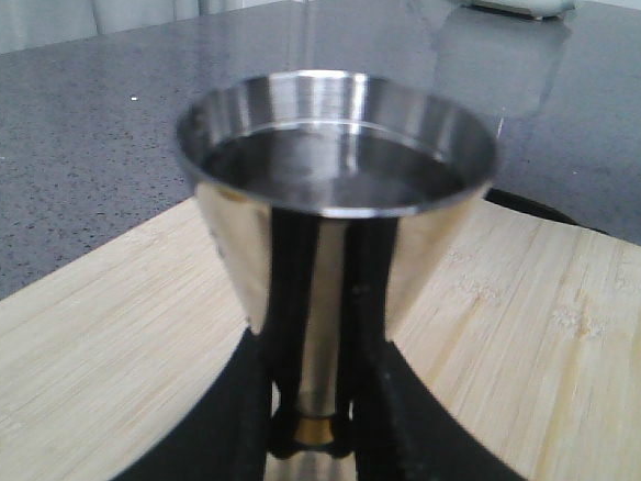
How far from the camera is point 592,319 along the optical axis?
0.233m

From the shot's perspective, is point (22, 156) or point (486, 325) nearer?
point (486, 325)

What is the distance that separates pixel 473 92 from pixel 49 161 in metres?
0.387

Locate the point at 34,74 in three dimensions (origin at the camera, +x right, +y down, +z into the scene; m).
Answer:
(-0.242, -0.141, 0.455)

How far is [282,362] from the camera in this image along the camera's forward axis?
0.092m

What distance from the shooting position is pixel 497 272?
25.4 centimetres

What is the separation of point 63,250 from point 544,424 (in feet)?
0.730

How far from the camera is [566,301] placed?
0.241m

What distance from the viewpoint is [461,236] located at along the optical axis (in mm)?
277

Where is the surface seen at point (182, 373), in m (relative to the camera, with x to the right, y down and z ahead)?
(-0.047, 0.046, 0.188)

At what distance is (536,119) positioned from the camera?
1.586 feet

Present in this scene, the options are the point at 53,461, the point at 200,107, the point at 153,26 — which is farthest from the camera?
the point at 153,26

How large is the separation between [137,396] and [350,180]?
120 millimetres

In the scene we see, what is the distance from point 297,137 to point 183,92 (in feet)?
1.274

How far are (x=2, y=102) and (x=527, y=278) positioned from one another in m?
0.382

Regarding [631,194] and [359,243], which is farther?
[631,194]

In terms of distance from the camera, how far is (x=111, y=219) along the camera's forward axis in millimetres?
291

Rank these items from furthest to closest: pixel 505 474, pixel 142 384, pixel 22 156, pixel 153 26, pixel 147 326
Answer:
pixel 153 26
pixel 22 156
pixel 147 326
pixel 142 384
pixel 505 474

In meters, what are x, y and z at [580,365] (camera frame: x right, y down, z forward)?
(0.098, 0.047, 0.210)

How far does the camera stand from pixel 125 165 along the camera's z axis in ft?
1.122

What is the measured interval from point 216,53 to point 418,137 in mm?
508

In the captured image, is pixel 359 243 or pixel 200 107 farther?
pixel 200 107

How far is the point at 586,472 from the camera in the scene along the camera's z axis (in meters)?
0.172
